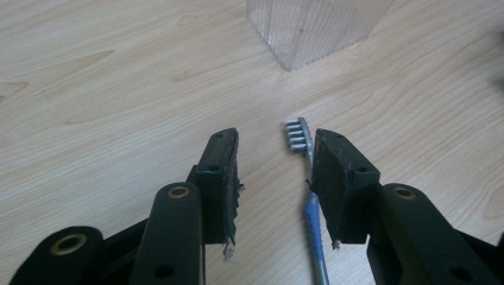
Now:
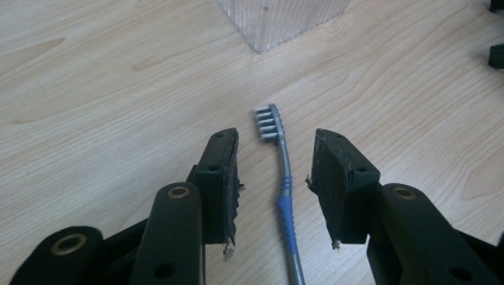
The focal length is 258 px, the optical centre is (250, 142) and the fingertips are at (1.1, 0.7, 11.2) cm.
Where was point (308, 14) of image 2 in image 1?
[336, 37]
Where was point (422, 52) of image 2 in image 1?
[442, 76]
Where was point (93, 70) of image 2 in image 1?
[137, 79]
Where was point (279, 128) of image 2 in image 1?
[308, 140]
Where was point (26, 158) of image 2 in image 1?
[74, 155]
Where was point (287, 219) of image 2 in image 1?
[314, 226]
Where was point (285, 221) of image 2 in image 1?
[313, 228]
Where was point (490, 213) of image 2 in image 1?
out of view
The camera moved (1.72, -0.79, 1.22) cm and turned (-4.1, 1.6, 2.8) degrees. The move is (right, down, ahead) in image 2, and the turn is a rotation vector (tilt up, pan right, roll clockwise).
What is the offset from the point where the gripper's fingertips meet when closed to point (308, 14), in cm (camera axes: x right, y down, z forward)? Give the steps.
Same point in image 1: (336, 37)
Lens distortion: small
Corrected for the turn = (336, 37) rotated by (4.1, -1.6, -2.8) degrees = (325, 12)
Shift in x = 325 - 308 = 17 px
Pixels from centre = 325 - 250 = 75 px
Depth = (focal length * move right - pixels from centre * move ahead) / shift = (258 * 1.72 - 75 * 1.22) / 17 = (443.76 - 91.5) / 17 = 352.26 / 17 = 20.7 cm
Right of the camera = (x - centre x) * depth / focal length = (308 - 250) * 20.7 / 258 = 4.7 cm
Down from the camera = (y - centre y) * depth / focal length = (14 - 142) * 20.7 / 258 = -10.3 cm
Offset = (right, down, depth) - fingertips = (4.7, -10.3, 20.7) - (1.1, 0.7, 11.2) = (3.6, -11.0, 9.5) cm
Between the fingers? no
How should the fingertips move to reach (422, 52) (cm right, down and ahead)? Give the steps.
Same point in image 1: (442, 76)
Lens distortion: small
Corrected for the turn = (442, 76) rotated by (4.1, -1.6, -2.8) degrees = (431, 48)
Shift in x = 431 - 422 = 9 px, too small to triangulate
Depth by eye: about 23.2 cm
Right of the camera = (x - centre x) * depth / focal length = (422 - 250) * 23.2 / 258 = 15.5 cm
Down from the camera = (y - centre y) * depth / focal length = (52 - 142) * 23.2 / 258 = -8.1 cm
Offset = (right, down, depth) - fingertips = (15.5, -8.1, 23.2) - (1.1, 0.7, 11.2) = (14.4, -8.8, 12.0) cm
Between the fingers? no
